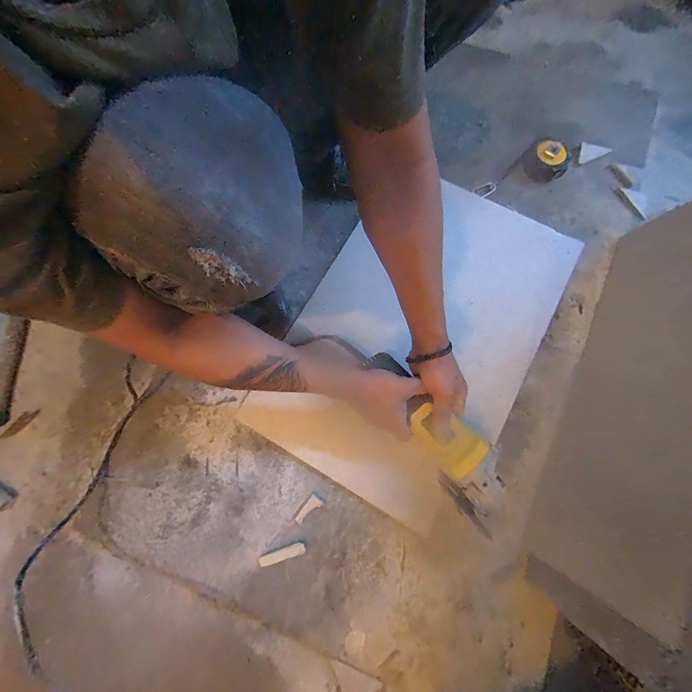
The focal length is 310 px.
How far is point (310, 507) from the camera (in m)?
0.489
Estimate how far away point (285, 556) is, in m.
0.472
